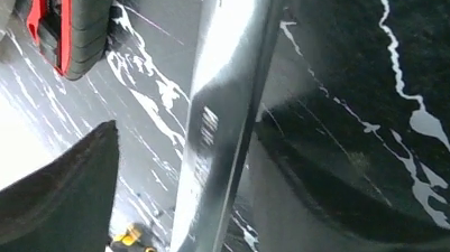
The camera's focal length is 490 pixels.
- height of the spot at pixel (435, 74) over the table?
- about 0.0 centimeters
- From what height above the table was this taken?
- about 6.5 centimeters
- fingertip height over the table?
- about 1.7 centimeters
